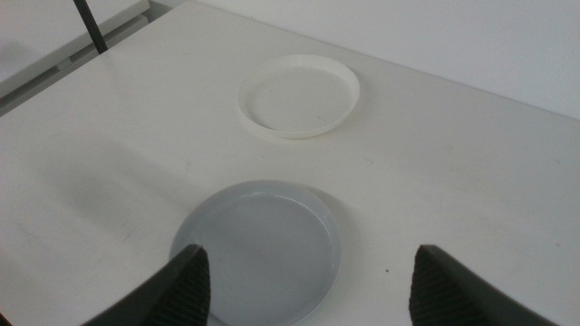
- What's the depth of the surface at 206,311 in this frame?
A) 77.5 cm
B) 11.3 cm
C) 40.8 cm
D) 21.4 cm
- B
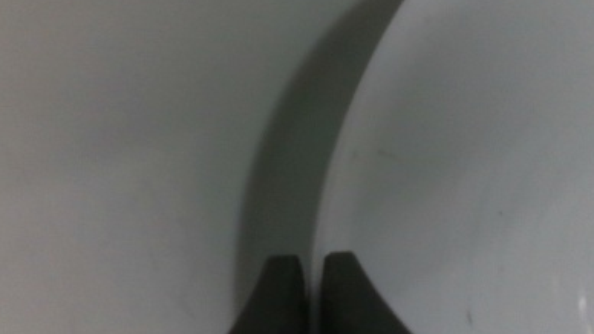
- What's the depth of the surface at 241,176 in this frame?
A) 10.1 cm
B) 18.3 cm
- B
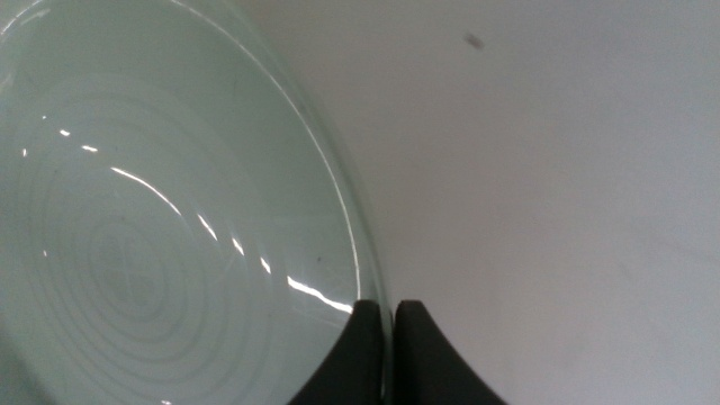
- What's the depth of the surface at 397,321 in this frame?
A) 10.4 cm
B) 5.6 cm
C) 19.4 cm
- A
